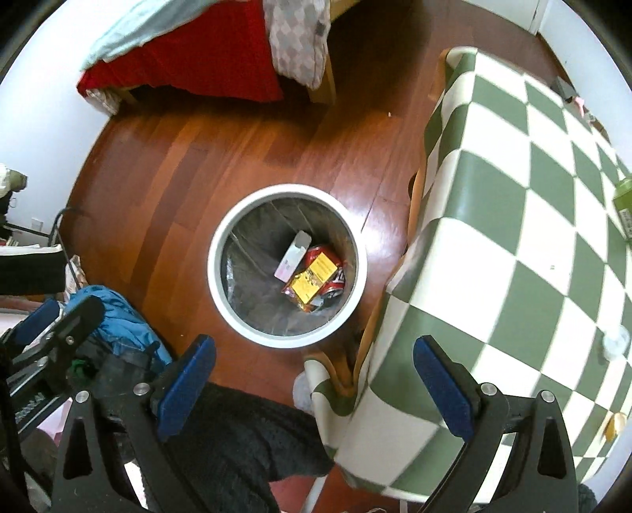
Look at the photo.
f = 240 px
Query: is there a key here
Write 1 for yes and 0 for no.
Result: 0
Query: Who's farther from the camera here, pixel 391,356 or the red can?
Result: red can
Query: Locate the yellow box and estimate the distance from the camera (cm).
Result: 314,276, 50.6 cm
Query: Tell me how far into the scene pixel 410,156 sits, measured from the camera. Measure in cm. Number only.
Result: 62.8
